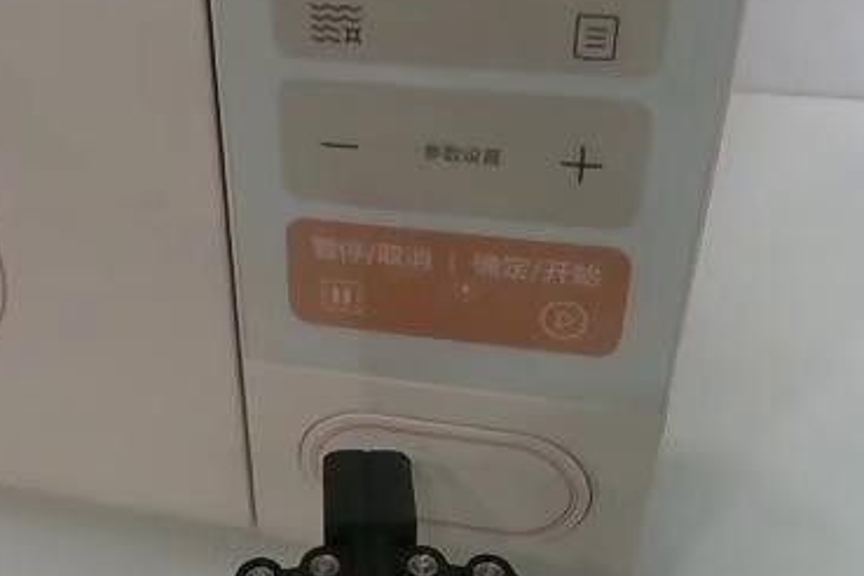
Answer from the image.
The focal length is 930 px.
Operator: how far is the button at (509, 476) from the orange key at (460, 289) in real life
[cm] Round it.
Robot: 4
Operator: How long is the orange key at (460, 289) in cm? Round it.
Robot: 6
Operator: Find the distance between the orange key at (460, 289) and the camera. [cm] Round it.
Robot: 16
